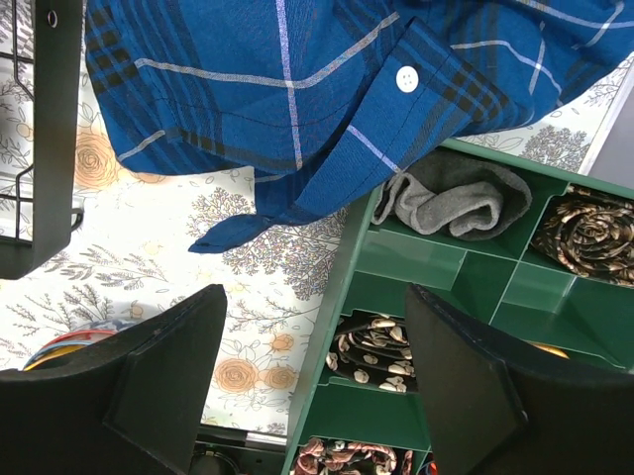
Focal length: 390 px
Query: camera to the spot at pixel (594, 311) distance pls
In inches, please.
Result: 12.6
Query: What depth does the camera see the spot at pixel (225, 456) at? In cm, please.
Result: 38.2
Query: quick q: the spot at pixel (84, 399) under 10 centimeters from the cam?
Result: Yes
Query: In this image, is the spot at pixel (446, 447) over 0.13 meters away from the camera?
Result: No
